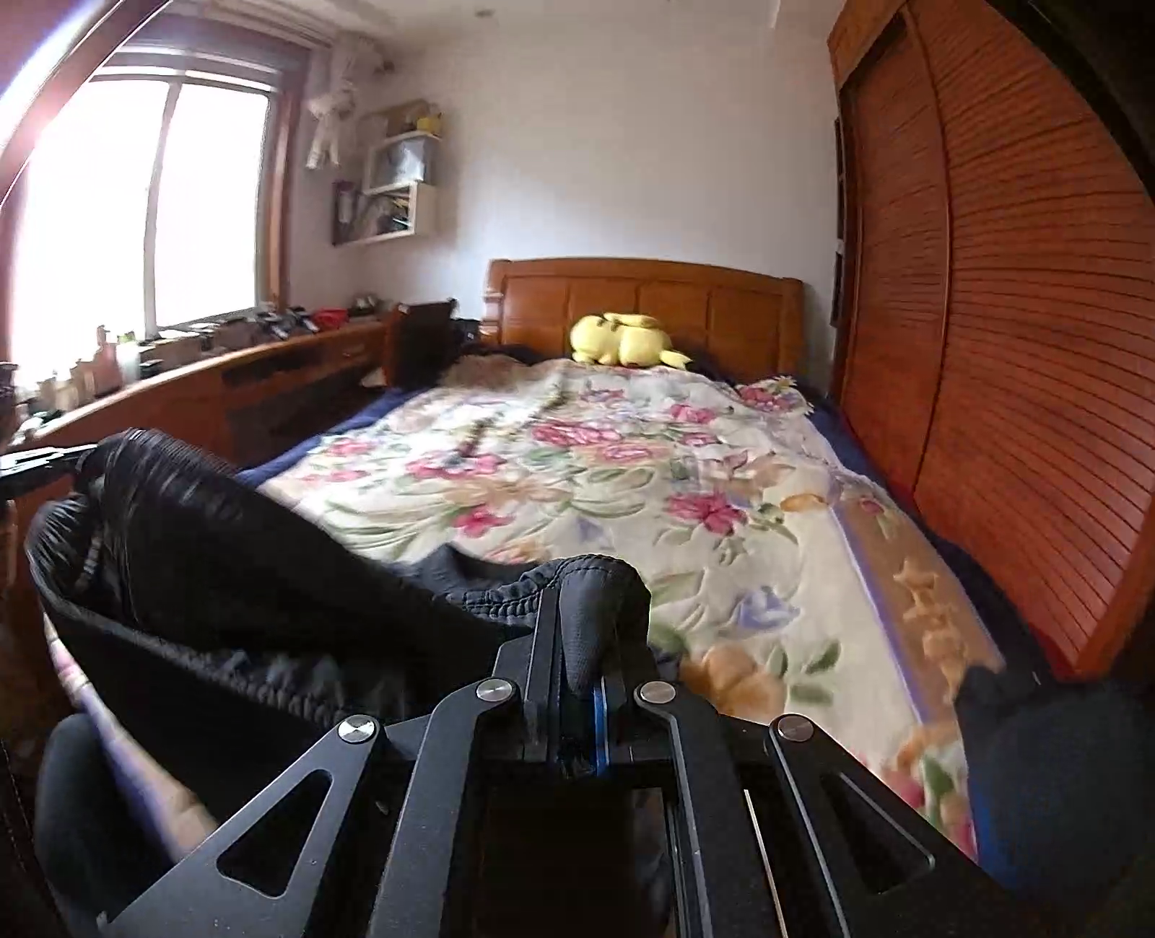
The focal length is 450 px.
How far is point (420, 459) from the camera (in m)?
0.95
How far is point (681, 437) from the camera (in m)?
1.09
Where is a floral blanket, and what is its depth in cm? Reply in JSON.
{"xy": [812, 571], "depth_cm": 52.9}
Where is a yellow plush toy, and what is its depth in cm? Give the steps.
Pixel: (611, 337)
Endpoints: (569, 337), (670, 342)
Size in pixels = sqrt((670 - 569)^2 + (342 - 337)^2) = 101 px
Actual size: about 37.2 cm
Depth = focal length * actual size / size in pixels = 450 * 37.2 / 101 = 165.7 cm
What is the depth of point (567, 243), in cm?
170.8
